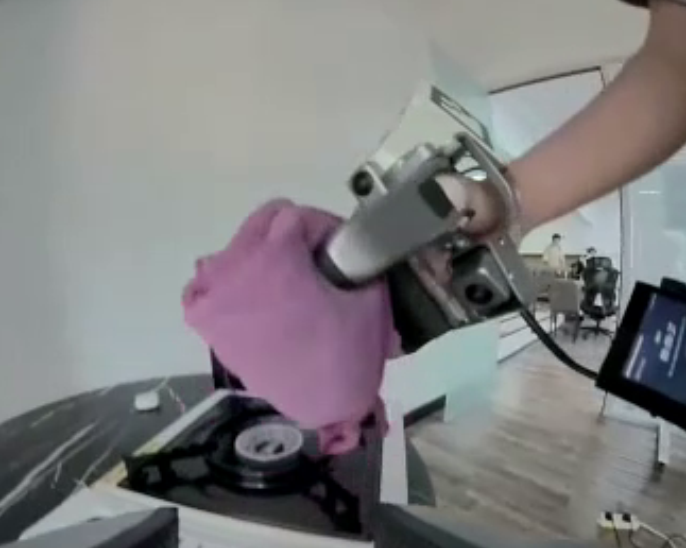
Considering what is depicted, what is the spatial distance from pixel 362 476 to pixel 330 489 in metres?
0.031

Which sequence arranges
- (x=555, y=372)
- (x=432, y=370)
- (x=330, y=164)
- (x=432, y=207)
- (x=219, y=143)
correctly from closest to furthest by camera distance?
(x=432, y=207)
(x=219, y=143)
(x=330, y=164)
(x=432, y=370)
(x=555, y=372)

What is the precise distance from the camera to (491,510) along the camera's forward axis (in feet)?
3.594

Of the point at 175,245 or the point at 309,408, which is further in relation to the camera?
the point at 175,245

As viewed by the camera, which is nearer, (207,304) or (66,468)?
(207,304)

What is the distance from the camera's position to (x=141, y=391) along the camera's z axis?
59.6 cm

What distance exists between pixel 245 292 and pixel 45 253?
990mm

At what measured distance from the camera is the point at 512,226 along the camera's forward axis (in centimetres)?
18.9

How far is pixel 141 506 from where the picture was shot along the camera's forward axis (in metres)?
0.163

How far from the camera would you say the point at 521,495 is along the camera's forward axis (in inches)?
46.24

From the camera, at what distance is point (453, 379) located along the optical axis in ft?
6.939

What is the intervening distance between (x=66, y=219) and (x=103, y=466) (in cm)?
77.9

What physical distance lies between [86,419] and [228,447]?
42.8 cm

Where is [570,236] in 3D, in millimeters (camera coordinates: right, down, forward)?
(2799, -560, 3757)

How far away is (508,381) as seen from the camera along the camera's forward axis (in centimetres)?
261.4

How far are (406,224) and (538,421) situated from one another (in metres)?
2.360

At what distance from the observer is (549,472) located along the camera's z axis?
132.4 centimetres

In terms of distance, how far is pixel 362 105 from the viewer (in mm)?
1538

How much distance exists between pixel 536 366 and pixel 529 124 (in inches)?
89.86

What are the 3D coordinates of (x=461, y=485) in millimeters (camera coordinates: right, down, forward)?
(608, 960, 1291)

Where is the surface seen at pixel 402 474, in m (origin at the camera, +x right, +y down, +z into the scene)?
(0.053, 0.156, 0.224)

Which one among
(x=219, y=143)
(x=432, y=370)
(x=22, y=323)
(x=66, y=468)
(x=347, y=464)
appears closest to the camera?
(x=347, y=464)

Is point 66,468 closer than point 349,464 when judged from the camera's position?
No
